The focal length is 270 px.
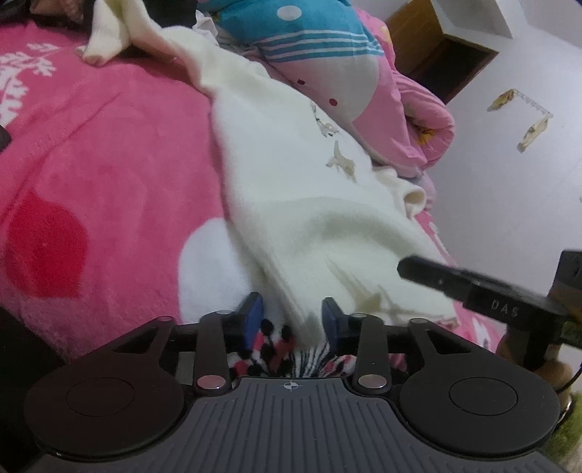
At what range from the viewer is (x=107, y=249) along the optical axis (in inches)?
4.25

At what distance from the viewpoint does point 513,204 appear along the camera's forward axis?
1259 millimetres

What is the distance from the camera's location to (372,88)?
21.05 inches

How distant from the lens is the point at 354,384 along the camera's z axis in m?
0.061

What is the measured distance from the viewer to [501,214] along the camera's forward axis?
4.311 feet

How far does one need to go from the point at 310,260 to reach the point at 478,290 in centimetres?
11.6

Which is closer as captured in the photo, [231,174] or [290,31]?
[231,174]

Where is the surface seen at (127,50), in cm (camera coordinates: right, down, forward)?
(-19.9, -23.1, 22.5)

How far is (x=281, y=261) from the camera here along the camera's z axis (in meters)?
0.164

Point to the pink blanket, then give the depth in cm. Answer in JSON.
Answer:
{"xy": [102, 174], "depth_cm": 12.5}

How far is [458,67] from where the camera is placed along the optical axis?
6.005ft

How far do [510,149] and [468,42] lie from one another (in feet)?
4.802

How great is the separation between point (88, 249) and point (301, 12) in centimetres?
67.4

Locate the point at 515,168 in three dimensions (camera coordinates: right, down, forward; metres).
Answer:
(1.442, -0.465, 1.279)

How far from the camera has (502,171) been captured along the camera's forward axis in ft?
4.437

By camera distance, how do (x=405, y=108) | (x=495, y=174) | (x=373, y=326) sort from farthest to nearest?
(x=495, y=174) → (x=405, y=108) → (x=373, y=326)

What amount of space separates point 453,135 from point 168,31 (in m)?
0.808

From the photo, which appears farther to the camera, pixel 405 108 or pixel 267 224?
pixel 405 108
